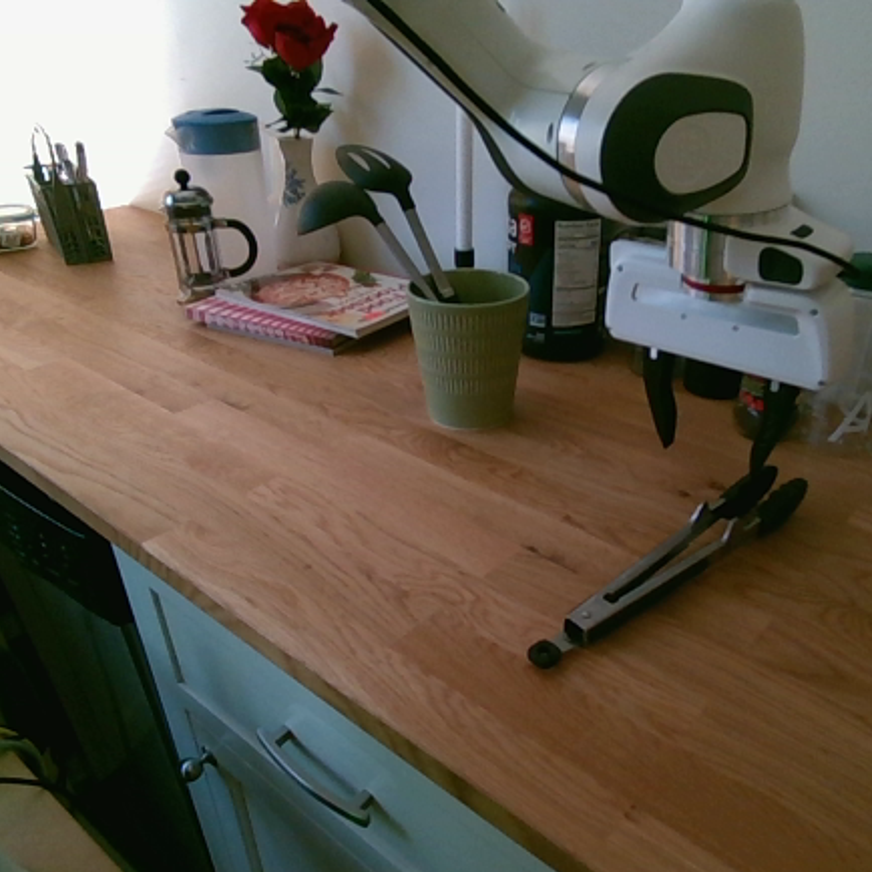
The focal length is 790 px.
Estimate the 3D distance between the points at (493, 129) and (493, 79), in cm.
3.2
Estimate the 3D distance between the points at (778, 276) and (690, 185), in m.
0.100
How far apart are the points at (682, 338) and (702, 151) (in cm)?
17.9
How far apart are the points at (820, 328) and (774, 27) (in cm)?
19.0
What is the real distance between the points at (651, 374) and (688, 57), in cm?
26.4
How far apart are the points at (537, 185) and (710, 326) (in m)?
0.171
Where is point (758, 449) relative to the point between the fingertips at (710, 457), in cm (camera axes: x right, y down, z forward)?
2.6, -0.5, -5.1
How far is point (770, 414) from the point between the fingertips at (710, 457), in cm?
8.4
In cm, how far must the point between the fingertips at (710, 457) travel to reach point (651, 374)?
8.9
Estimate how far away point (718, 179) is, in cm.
49.0
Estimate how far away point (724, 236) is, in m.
0.545
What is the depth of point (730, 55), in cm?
48.0
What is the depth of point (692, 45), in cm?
47.3
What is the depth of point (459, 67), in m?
0.505
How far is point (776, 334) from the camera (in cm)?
57.5
